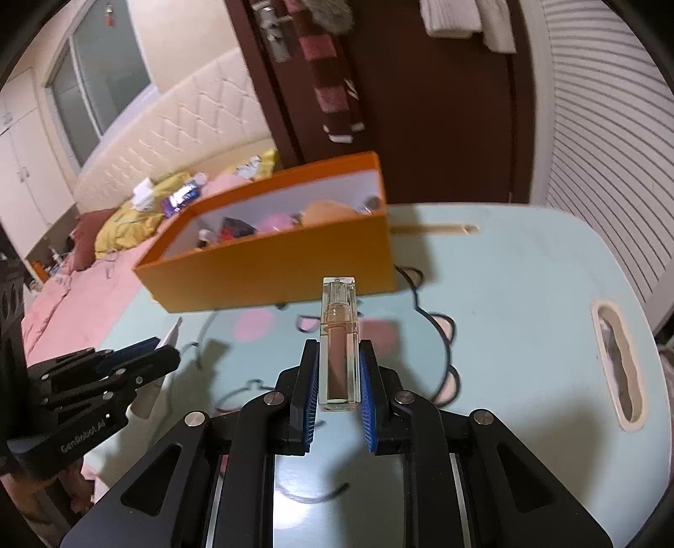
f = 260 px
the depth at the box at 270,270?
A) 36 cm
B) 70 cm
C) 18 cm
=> C
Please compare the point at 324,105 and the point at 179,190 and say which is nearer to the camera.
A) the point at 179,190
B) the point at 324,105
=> B
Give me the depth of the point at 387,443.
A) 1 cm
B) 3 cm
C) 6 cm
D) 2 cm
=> C
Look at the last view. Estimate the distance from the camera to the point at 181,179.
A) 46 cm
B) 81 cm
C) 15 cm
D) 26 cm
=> B
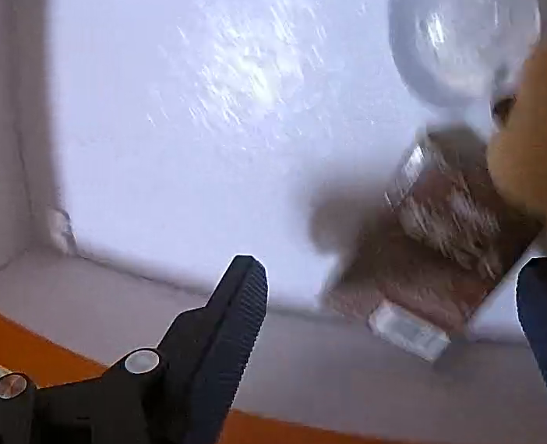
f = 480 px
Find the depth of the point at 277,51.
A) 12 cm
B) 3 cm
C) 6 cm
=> A
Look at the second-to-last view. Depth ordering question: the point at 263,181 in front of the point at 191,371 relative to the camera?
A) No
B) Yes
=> A
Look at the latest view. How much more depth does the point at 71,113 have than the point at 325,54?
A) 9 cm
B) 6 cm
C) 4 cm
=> C
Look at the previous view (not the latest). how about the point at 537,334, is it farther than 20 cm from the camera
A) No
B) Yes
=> A
